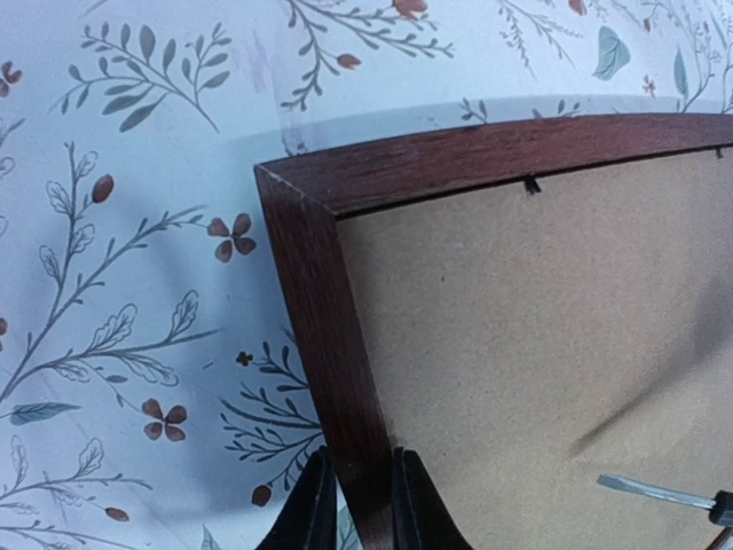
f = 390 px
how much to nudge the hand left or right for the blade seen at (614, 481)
About 104 mm right, I think.
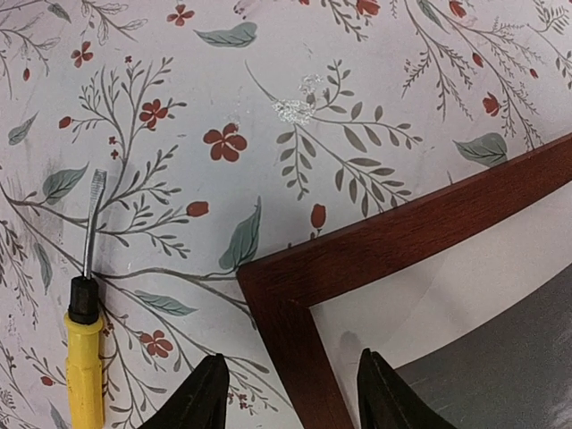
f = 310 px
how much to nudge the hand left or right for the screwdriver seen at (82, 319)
About 90 mm left, I think.
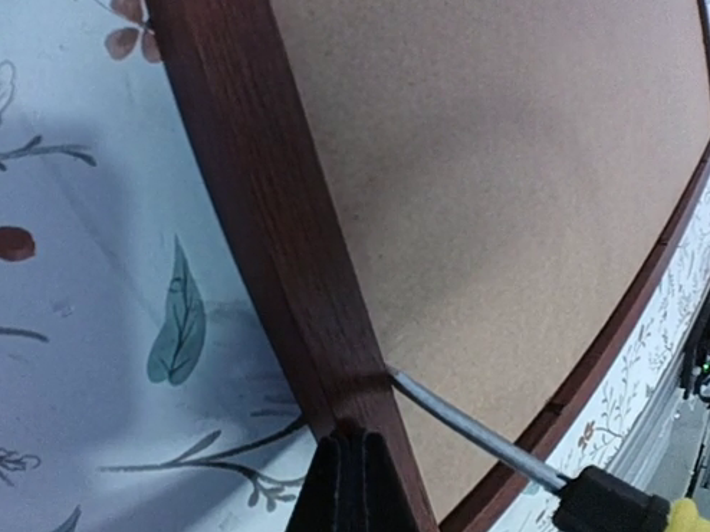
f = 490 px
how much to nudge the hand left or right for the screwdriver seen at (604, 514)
About 41 mm right, I think.
